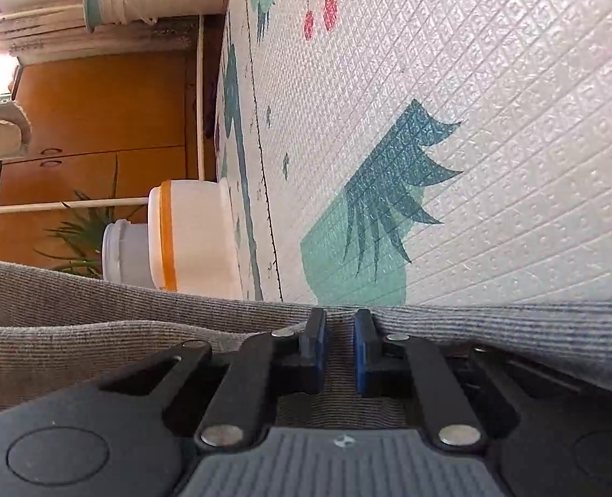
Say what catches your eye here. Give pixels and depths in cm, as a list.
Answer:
- play mat (509, 47): 10.1 cm

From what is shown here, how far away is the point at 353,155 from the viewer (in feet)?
0.74

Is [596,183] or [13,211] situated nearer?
[596,183]

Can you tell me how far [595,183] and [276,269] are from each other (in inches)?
16.03

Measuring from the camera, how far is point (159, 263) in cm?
81.2

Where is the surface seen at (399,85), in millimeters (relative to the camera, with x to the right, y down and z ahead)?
(41, -72, 168)

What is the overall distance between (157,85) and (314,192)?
1685 mm

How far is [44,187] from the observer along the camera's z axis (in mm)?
1505

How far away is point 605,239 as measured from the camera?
0.08 m

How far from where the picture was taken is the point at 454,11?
4.77 inches

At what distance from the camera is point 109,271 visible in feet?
3.44

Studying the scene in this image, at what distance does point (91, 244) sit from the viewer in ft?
4.68

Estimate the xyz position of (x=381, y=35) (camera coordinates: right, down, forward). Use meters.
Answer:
(0.036, -0.104, 0.176)

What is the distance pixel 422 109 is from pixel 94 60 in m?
2.03

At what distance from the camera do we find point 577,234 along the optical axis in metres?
0.09

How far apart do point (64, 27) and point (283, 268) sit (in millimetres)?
1779

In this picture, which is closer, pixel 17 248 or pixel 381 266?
pixel 381 266

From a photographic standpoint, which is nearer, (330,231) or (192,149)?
(330,231)
